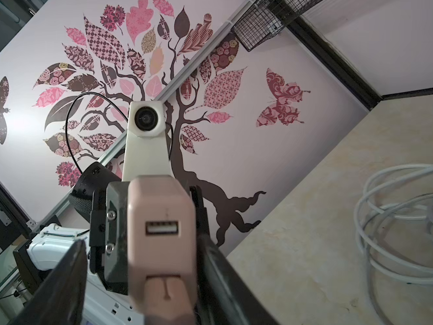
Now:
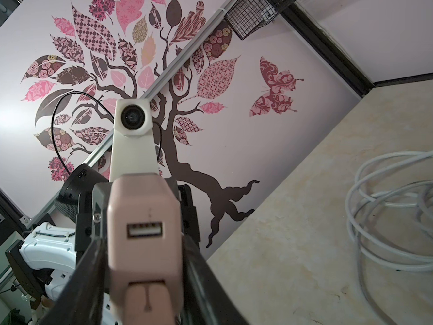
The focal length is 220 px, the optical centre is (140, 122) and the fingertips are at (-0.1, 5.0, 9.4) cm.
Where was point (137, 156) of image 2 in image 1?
[150, 157]
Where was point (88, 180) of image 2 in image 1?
[101, 178]
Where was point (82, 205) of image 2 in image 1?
[96, 202]
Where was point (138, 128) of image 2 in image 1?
[151, 129]
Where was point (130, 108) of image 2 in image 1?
[143, 110]
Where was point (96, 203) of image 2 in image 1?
[111, 201]
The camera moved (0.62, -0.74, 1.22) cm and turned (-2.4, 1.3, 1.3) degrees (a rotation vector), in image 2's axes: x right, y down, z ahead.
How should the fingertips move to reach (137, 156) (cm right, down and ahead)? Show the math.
Same point in image 1: (150, 157)
Lens distortion: small
With the camera's turn undone = (150, 157) rotated by (2.4, -1.3, -1.3) degrees = (146, 147)
Disparity in x = 146 - 137 = 9 px, too small to triangulate
Estimated depth ~ 19.6 cm
Right of the camera ~ -0.2 cm
Down from the camera ~ 2.8 cm
Offset = (right, down, depth) - fingertips = (-0.2, 2.8, 19.6) - (-0.1, 5.0, 9.4) = (-0.1, -2.2, 10.2) cm
Between the fingers? no
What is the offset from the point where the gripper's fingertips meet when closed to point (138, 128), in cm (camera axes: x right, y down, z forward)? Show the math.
Same point in image 1: (151, 129)
Lens distortion: small
With the camera's turn undone = (151, 129) rotated by (2.4, -1.3, -1.3) degrees = (146, 120)
Disparity in x = 146 - 138 = 8 px, too small to triangulate
Estimated depth ~ 19.8 cm
Right of the camera = (x - centre x) * depth / focal length = (138 - 140) * 19.8 / 220 = -0.2 cm
Down from the camera = (y - centre y) * depth / focal length = (128 - 122) * 19.8 / 220 = 0.5 cm
Offset = (right, down, depth) - fingertips = (-0.2, 0.5, 19.8) - (-0.1, 5.0, 9.4) = (-0.1, -4.5, 10.4) cm
Between the fingers? no
